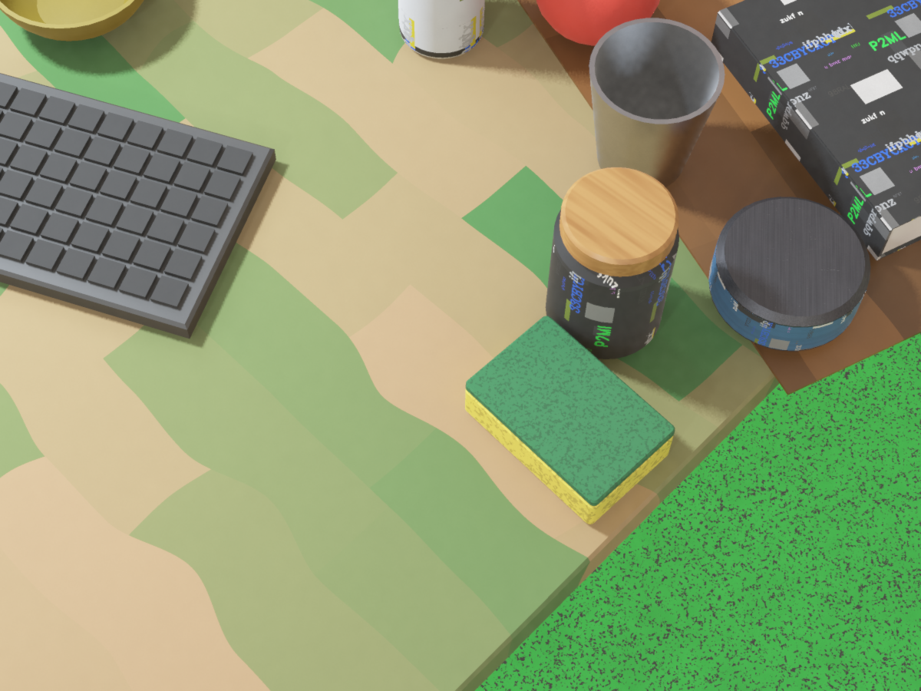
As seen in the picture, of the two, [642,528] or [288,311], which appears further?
[642,528]

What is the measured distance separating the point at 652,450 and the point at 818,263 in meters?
0.147

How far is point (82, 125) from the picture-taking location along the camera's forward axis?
3.007 feet

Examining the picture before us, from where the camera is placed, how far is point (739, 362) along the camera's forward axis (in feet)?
2.826

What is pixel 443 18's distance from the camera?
3.047ft

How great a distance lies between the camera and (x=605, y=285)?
790mm

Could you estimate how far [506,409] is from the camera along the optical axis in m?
0.811

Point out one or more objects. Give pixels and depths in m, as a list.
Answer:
- sponge (568,418): 0.809 m
- can (788,273): 0.846 m

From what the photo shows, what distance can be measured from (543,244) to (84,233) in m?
0.262

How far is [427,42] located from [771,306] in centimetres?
27.4

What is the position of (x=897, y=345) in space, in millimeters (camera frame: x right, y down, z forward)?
(528, 0, 1876)

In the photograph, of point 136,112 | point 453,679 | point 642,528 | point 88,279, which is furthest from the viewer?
point 642,528

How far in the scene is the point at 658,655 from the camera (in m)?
1.682

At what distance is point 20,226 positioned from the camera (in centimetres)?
88.1

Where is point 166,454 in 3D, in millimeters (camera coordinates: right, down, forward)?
(-157, 58, 830)

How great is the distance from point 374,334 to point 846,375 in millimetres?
1112

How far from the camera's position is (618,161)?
2.921 ft

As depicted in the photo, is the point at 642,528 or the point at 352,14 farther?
the point at 642,528
